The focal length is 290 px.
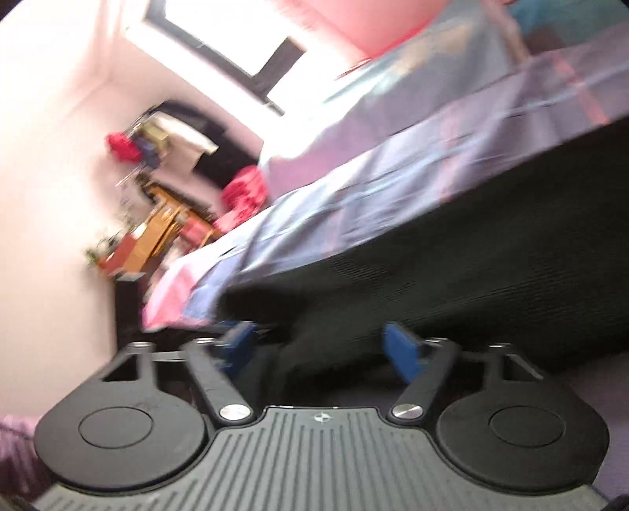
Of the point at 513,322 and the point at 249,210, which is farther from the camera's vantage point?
the point at 249,210

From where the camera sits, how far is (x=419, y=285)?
0.180m

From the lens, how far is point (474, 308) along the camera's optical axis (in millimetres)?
138

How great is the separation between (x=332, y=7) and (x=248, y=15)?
0.651m

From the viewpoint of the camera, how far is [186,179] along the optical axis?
2149 millimetres

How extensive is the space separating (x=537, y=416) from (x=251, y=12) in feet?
6.446

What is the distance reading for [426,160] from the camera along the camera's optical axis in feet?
0.835

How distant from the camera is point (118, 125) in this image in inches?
70.60

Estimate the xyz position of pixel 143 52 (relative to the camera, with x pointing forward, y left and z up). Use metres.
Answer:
(1.461, 1.290, 1.486)

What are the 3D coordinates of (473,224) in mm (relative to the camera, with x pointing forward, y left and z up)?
(170, -98, 21)

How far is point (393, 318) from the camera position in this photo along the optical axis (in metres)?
0.180

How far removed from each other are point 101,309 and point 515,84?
2233 mm

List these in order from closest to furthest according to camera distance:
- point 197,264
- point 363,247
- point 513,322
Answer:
point 513,322 < point 363,247 < point 197,264

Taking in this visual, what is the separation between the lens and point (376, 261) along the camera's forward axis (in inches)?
9.25

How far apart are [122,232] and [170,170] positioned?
63.0cm

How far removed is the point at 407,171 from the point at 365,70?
29.34 inches

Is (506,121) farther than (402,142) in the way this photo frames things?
No

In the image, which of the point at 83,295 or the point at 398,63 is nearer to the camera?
the point at 398,63

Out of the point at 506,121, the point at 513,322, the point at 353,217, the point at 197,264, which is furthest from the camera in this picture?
the point at 197,264

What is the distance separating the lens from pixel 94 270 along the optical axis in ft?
5.235

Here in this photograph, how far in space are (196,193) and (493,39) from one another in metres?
2.246

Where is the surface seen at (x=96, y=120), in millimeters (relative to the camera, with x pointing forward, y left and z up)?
(1675, 1807, 1096)

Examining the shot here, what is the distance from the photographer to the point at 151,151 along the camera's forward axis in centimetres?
178.9
